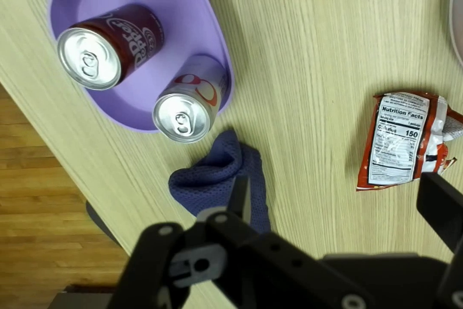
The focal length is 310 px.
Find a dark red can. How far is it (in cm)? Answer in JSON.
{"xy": [113, 44], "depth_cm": 26.3}
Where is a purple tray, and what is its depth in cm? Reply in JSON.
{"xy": [191, 34], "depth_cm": 35.4}
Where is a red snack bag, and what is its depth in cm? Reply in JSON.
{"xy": [397, 142], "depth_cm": 35.9}
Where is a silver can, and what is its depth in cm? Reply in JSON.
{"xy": [189, 105], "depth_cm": 28.9}
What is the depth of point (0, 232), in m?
1.839
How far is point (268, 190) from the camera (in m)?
0.480
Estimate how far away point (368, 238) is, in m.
0.522
